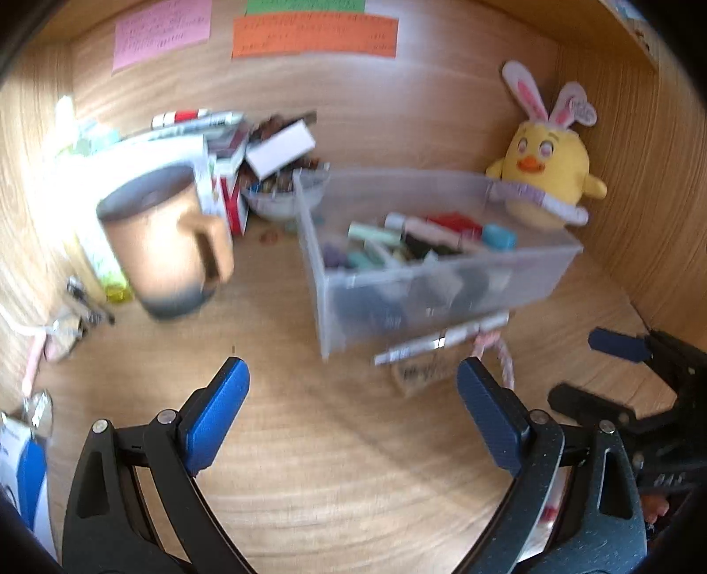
For the surface at [182, 305] versus the surface at [410, 415], the deeper object is the surface at [182, 305].
Between the eraser at pixel [417, 373] and the surface at [529, 330], the nearer to the camera turns out to be the eraser at pixel [417, 373].
Comparing how far the surface at [568, 372] and the surface at [165, 210] are from the camera, the farther is the surface at [568, 372].
The surface at [196, 371] is at a depth of 17 cm.
From where the picture was taken, the surface at [460, 273] is about 17 cm away.
The real-world distance between the surface at [568, 372] and the eraser at pixel [417, 373] is approximately 15 cm.
The distance separating the surface at [529, 330] and the surface at [410, 415] is roughly 15 cm.
